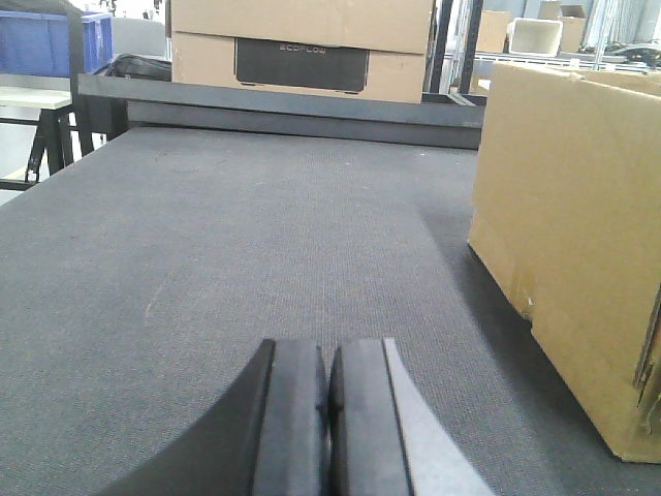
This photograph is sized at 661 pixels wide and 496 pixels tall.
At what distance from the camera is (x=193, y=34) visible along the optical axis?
3.138 feet

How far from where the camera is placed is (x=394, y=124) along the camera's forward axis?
1030 mm

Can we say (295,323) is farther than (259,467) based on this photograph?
Yes

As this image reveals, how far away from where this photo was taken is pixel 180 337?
0.376 meters

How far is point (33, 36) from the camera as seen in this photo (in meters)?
1.443

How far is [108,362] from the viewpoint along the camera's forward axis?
1.131 feet

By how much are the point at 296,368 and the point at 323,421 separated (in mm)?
12

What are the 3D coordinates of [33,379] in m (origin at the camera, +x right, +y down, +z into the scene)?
(-0.179, 0.096, 0.324)

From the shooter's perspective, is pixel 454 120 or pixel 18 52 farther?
pixel 18 52

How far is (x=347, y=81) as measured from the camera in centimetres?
102.1

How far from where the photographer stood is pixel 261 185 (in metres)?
0.724

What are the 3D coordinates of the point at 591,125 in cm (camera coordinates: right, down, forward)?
(17.2, -6.4, 32.1)

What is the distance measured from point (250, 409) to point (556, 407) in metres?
0.320

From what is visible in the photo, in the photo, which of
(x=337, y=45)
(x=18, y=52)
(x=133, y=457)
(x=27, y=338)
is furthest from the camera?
(x=18, y=52)

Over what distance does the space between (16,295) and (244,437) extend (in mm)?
413

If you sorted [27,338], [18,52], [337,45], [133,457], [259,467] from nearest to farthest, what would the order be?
[259,467]
[133,457]
[27,338]
[337,45]
[18,52]

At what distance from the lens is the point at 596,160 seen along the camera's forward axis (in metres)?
0.315

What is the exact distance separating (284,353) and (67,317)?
34.8cm

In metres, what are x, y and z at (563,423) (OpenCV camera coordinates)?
(0.156, 0.124, 0.325)

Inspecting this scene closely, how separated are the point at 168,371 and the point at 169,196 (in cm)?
35.2

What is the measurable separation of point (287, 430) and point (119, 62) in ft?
5.153

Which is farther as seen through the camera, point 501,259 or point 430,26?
point 430,26

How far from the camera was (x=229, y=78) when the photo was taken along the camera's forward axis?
3.258ft
